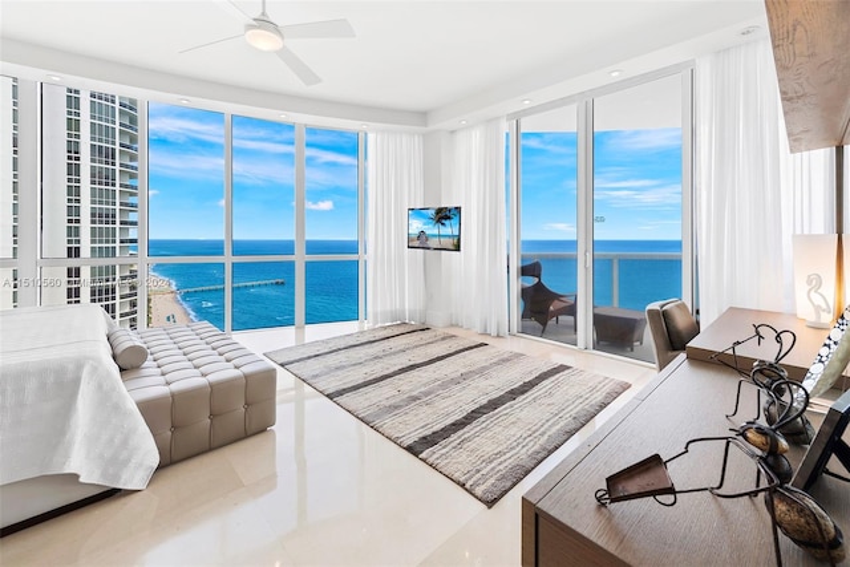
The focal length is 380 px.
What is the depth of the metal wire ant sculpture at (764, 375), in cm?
84.6
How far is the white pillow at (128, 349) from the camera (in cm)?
227.5
